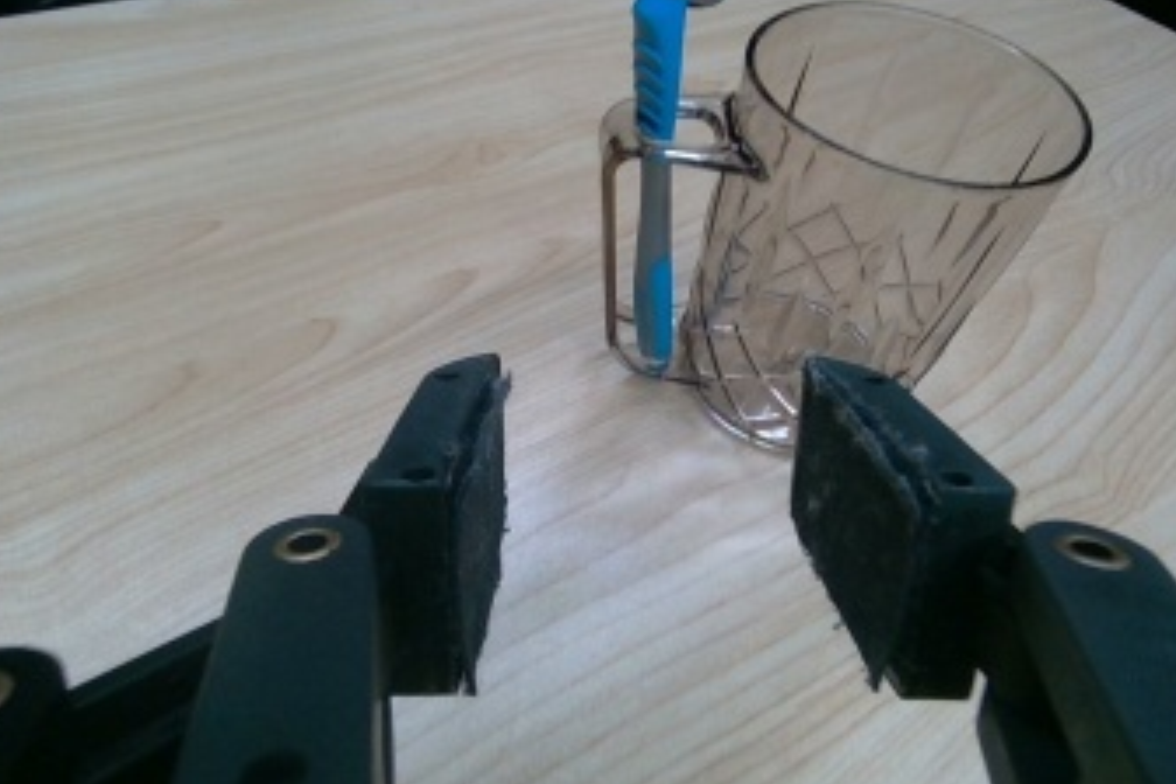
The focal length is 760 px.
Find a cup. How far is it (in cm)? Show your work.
Pixel: (901, 145)
Endpoints: (667, 375), (936, 17)
Span in pixels = √((936 − 667)² + (375 − 17)²) = 448 px
True span ≈ 11.8 cm
Depth = focal length × true span / span in pixels = 760 × 11.8 / 448 = 20.0 cm
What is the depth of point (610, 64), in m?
0.357
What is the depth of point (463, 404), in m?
0.090
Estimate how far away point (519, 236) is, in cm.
27.5
